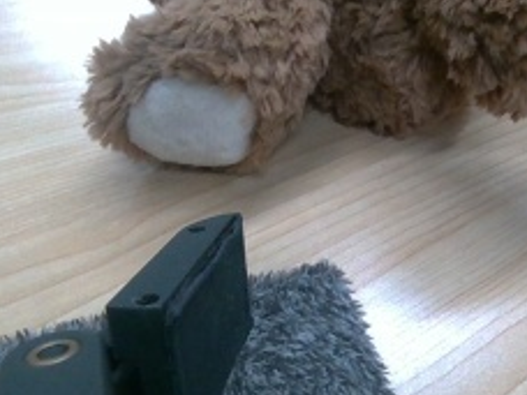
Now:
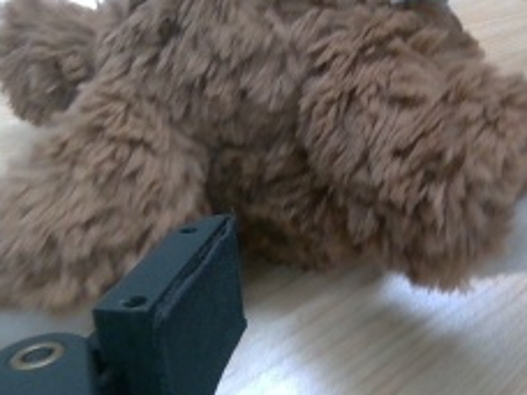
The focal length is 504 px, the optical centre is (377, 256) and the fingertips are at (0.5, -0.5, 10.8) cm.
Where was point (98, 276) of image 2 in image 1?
[262, 65]
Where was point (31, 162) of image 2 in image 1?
out of view
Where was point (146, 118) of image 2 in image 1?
out of view
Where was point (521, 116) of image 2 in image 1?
out of view
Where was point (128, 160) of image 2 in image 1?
out of view
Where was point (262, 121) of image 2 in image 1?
out of view
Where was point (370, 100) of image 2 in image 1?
out of view
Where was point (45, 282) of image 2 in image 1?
[226, 62]
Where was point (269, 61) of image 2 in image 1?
out of view
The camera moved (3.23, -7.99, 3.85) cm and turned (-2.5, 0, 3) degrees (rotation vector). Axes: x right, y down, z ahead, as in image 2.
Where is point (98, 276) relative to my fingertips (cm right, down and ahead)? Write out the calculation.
Match in image 1: (262, 65)
Lens distortion: small
With the camera's turn undone = (262, 65) rotated by (2.5, 0, -3) degrees = (249, 46)
Disparity in y = 46 - 276 = -230 px
Pixels from centre = 46 - 256 = -210 px
Depth = (focal length * move down - pixels from centre * move ahead) / disparity = (504 * (-7.99) - (-210) * 3.85) / (-230) = (-4026.96 - (-808.5)) / (-230) = -3218.46 / (-230) = 14.0 cm
Right of the camera = (x - centre x) * depth / focal length = (98 - 377) * 14.0 / 504 = -7.8 cm
Down from the camera = (y - centre y) * depth / focal length = (276 - 256) * 14.0 / 504 = 0.6 cm
Offset = (right, down, depth) - fingertips = (-7.8, 0.6, 14.0) - (0.5, -0.5, 10.8) = (-8.3, 1.1, 3.2) cm
Between the fingers? no
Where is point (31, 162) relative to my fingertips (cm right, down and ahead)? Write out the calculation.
Match in image 1: out of view, so can't triangulate
Estimated depth ≈ 14.4 cm
Right of the camera = (x - centre x) * depth / focal length = (31 - 377) * 14.4 / 504 = -9.9 cm
Down from the camera = (y - centre y) * depth / focal length = (162 - 256) * 14.4 / 504 = -2.7 cm
Offset = (right, down, depth) - fingertips = (-9.9, -2.7, 14.4) - (0.5, -0.5, 10.8) = (-10.4, -2.2, 3.6) cm
Between the fingers? no
